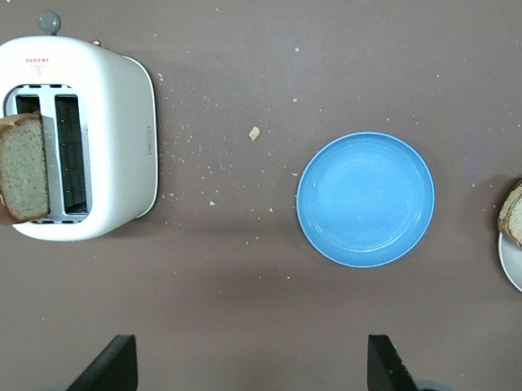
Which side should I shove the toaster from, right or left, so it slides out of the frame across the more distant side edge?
left
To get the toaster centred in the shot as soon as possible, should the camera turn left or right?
left
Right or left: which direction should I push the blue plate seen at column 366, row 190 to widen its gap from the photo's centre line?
right
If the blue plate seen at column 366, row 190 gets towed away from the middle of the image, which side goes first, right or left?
right
